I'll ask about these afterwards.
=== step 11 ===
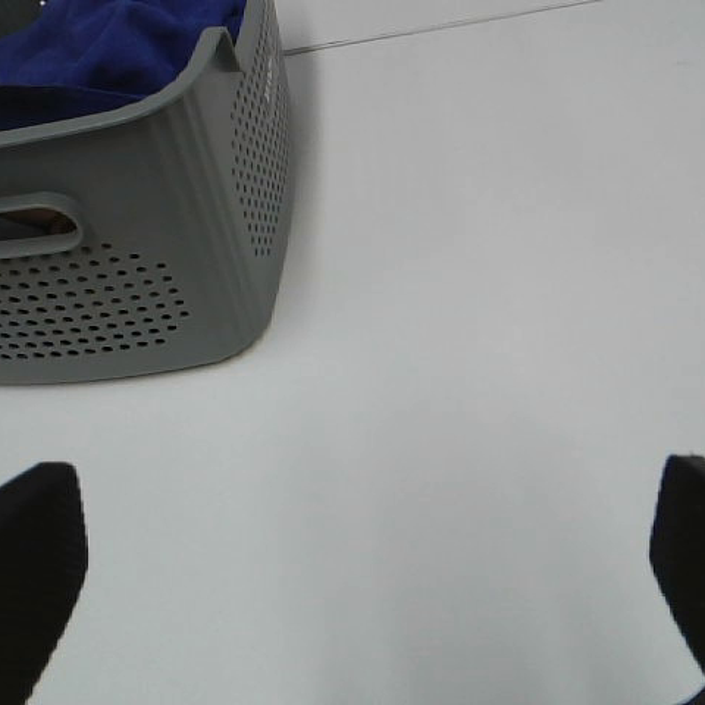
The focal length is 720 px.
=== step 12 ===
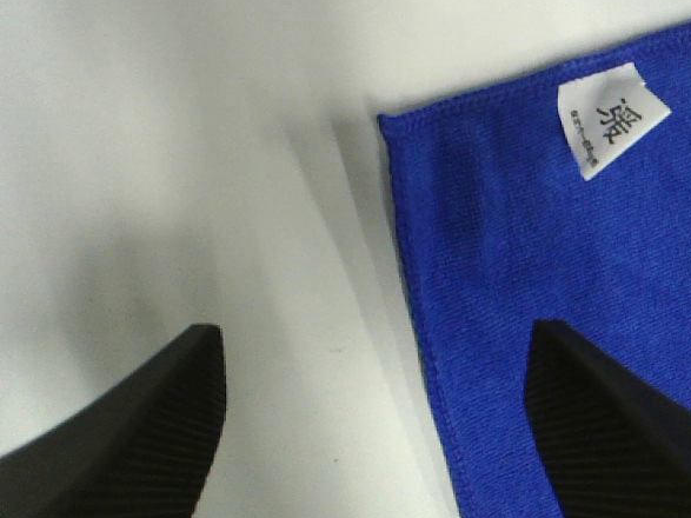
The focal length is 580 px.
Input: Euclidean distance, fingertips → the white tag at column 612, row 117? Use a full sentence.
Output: Measured at the fingertips, my distance to the white tag at column 612, row 117 is 95 millimeters.
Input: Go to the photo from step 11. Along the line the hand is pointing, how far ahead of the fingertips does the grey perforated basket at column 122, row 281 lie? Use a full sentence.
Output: Moving straight along its axis, the tool tip reaches the level of the grey perforated basket at column 122, row 281 after 265 millimeters.
